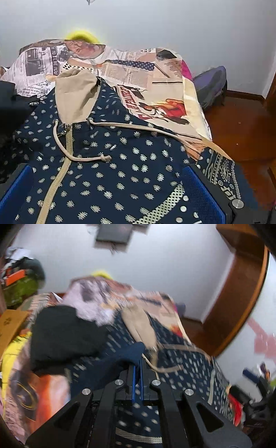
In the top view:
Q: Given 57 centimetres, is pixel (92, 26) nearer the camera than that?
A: no
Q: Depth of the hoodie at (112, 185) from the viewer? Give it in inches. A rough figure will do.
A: It's about 9 inches away.
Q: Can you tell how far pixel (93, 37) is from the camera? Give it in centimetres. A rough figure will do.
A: Looks like 138 centimetres.
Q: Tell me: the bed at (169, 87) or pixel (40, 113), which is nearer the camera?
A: The closer one is pixel (40, 113).
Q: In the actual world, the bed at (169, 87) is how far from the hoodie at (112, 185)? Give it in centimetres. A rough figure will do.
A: Somewhere around 51 centimetres.
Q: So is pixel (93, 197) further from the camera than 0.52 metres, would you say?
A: no
